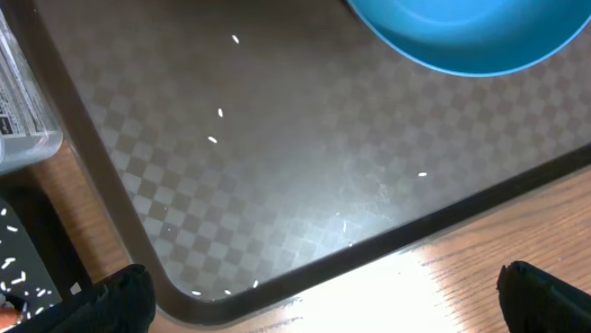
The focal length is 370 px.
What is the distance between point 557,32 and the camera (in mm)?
230

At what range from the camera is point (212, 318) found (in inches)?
11.22

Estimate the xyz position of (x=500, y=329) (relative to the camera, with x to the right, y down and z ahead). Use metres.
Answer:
(0.177, 0.141, 0.306)

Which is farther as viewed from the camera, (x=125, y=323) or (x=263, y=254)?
(x=263, y=254)

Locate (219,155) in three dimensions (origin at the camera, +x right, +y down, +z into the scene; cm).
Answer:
(-5.5, -0.8, 27.1)

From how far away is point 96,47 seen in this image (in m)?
0.257

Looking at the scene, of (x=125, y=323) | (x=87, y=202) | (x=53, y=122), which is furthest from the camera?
(x=87, y=202)

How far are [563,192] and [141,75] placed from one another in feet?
1.128

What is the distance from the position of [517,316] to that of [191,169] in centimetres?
23.1

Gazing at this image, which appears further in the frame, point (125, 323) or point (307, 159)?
point (307, 159)

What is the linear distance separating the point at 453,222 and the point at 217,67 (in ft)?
0.701

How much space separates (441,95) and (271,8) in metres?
0.142

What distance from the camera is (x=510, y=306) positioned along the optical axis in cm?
8.4

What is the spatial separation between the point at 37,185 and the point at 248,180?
14.6 cm

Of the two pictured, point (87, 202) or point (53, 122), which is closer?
point (53, 122)

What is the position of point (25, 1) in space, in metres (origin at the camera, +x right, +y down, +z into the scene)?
(-0.177, -0.108, 0.249)

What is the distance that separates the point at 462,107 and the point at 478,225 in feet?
0.319

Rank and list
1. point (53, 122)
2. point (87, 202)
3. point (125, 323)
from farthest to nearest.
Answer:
1. point (87, 202)
2. point (53, 122)
3. point (125, 323)

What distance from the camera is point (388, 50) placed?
0.265 metres

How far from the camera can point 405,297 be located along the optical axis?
297 millimetres

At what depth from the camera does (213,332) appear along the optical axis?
0.963ft

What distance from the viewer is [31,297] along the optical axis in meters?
0.278

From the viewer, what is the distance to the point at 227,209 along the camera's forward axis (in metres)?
0.278
